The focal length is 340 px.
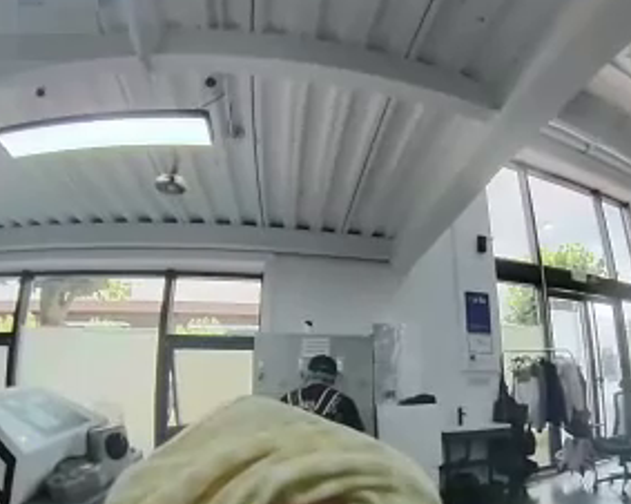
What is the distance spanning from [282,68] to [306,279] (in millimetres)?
2036

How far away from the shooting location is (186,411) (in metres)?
3.024

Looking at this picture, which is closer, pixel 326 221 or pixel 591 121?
pixel 326 221

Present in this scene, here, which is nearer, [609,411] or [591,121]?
[609,411]

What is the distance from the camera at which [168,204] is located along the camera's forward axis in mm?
3056

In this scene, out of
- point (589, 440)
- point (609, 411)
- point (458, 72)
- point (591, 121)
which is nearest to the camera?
point (458, 72)

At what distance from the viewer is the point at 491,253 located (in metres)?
3.581

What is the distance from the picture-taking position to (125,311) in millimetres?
3356

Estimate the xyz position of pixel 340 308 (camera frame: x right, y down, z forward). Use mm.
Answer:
(220, 528, 3184)

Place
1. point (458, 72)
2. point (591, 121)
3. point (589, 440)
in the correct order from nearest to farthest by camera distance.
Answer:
point (458, 72) < point (589, 440) < point (591, 121)

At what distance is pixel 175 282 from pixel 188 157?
4.817 ft

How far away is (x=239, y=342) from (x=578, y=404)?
3628 millimetres

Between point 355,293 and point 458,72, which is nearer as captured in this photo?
point 458,72

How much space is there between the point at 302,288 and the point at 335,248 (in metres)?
0.501

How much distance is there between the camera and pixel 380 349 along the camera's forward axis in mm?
2593

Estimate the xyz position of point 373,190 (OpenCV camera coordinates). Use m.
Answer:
(0.442, -0.493, 2.711)

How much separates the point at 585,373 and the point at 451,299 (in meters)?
2.414

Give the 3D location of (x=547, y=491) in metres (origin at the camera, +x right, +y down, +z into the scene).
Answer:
(2.195, 2.315, 2.187)

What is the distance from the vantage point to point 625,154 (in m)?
4.185

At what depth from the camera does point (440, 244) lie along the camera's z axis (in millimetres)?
3566

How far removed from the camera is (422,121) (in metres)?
2.012

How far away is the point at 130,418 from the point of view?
290.4 cm

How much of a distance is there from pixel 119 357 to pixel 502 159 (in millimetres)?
3617
